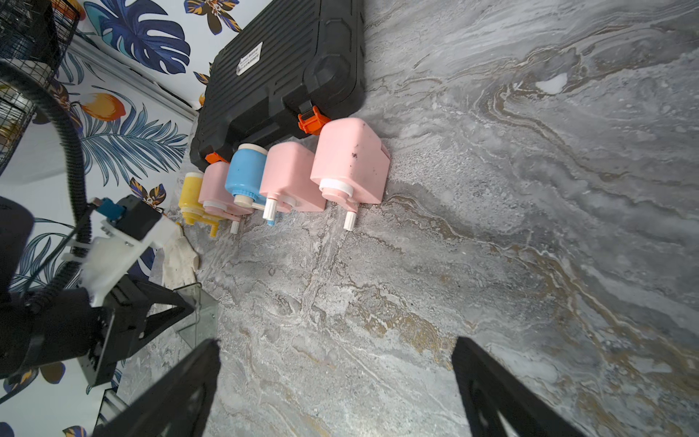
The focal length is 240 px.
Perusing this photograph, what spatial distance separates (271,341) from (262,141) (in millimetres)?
282

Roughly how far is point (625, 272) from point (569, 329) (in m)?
0.049

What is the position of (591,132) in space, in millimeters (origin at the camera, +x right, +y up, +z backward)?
(199, 60, -193)

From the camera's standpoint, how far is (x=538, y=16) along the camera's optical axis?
9.57 inches

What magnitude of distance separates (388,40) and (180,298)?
43.5 centimetres

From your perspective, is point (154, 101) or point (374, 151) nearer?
point (374, 151)

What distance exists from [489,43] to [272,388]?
44.6cm

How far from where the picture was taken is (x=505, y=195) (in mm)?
215

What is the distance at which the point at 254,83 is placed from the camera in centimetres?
40.9

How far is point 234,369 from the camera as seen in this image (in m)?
0.347

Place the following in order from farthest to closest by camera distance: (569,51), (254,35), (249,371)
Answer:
(254,35) → (249,371) → (569,51)

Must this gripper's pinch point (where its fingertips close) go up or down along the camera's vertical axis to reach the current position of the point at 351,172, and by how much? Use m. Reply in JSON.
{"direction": "up", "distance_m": 0.087}

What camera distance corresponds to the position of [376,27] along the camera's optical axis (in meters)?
0.388

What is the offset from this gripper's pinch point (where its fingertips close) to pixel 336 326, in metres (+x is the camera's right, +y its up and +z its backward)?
(-0.003, -0.067, -0.177)

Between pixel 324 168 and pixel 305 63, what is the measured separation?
0.172 meters

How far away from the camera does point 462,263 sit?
219mm

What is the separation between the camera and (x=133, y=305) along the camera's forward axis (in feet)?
0.803

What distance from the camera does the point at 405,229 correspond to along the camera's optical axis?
10.22 inches

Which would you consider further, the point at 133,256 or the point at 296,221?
the point at 296,221

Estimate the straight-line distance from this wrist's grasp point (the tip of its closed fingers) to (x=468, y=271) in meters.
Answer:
0.164

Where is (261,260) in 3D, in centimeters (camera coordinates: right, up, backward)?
(-12.1, -6.8, -38.1)

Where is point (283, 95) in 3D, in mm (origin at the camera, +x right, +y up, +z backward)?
(-77, 153, -339)

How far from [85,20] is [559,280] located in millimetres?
980

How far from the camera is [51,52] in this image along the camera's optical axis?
565 mm

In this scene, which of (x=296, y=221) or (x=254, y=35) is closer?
(x=296, y=221)

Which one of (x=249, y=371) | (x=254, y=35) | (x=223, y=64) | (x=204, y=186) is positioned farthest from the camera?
(x=223, y=64)

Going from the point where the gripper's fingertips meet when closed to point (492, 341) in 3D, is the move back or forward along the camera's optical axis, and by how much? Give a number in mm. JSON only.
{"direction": "forward", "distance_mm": 96}
